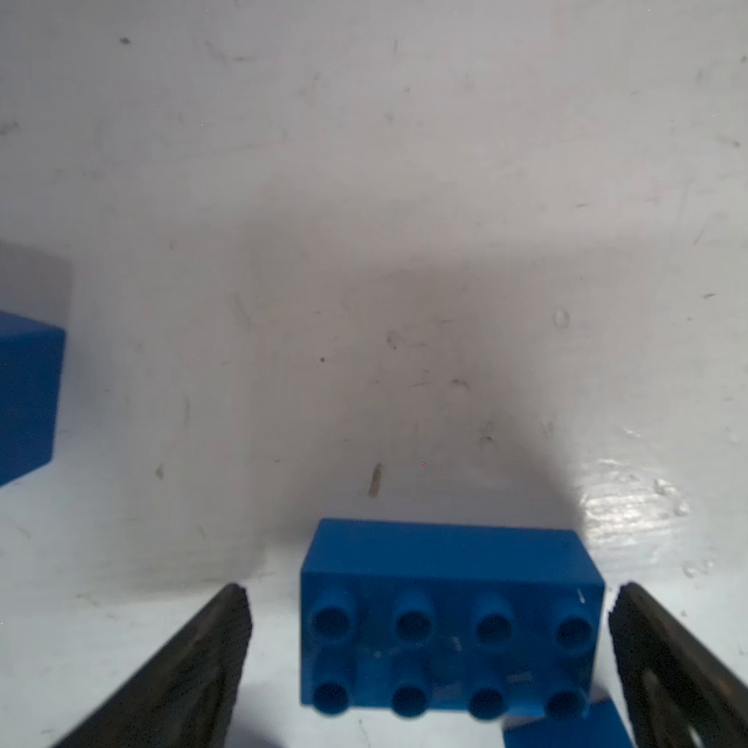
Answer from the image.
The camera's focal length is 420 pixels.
[request] Estimate the distance from the fingertips to the long blue lego brick @ (450, 621). Use a full sentence.
[reply] The separation between the fingertips and the long blue lego brick @ (450, 621) measures 0.4 inches.
